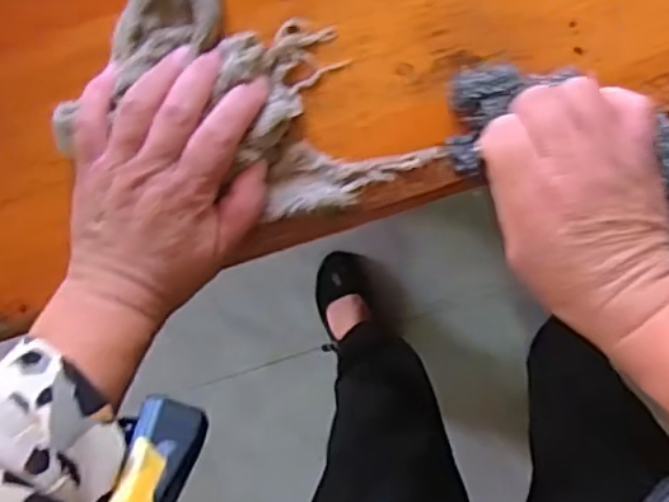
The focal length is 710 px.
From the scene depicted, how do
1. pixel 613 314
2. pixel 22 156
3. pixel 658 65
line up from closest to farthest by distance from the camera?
pixel 613 314 → pixel 658 65 → pixel 22 156

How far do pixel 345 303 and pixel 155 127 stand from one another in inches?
30.39

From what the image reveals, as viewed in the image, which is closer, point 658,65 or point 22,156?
point 658,65

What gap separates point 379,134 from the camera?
1.294 ft

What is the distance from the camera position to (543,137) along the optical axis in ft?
1.080

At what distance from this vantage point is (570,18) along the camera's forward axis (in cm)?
37.1

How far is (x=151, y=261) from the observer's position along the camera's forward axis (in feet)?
1.260

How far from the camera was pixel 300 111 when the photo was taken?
399mm

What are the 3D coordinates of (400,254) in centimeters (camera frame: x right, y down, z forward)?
(10.1, 0.0, 109.5)

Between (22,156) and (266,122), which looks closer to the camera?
(266,122)

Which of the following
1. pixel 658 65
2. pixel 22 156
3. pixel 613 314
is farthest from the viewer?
pixel 22 156

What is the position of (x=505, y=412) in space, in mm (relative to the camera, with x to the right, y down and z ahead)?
(246, 221, 1056)

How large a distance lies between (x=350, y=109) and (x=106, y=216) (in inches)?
5.62

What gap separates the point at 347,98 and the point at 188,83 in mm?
88

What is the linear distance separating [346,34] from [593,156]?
0.155 meters

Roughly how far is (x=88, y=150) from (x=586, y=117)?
0.260 metres

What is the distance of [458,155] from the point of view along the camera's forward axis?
1.264 feet

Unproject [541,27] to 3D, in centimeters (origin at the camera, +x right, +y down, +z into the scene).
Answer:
(11.5, -12.5, 37.5)

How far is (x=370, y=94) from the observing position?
1.287 ft

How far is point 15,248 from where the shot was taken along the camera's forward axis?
0.454m

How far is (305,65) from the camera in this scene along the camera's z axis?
39.6 centimetres

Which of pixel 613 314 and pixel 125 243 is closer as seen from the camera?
pixel 613 314

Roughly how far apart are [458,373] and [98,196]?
2.552ft
